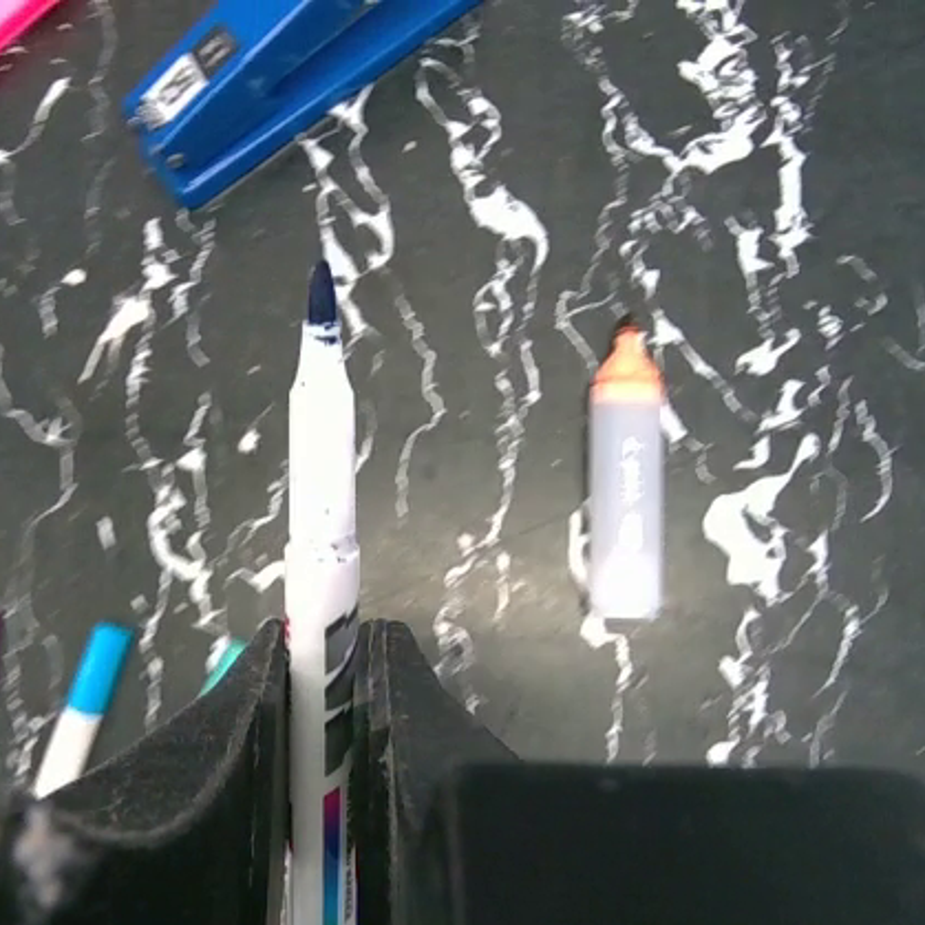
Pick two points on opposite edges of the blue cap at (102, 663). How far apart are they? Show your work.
True size ≈ 3.1 cm
Opposite edges: (83, 712), (117, 625)
Size in pixels = √((117 - 83)² + (712 - 625)²) = 93 px
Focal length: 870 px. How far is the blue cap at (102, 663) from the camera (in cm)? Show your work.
Depth = focal length · true size / size in pixels = 870 · 3.1 / 93 = 29.0 cm
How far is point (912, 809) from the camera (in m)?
0.04
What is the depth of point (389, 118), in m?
0.32
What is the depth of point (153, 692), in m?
0.30
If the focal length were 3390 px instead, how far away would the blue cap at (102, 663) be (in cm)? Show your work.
Depth = focal length · true size / size in pixels = 3390 · 3.1 / 93 = 113.0 cm
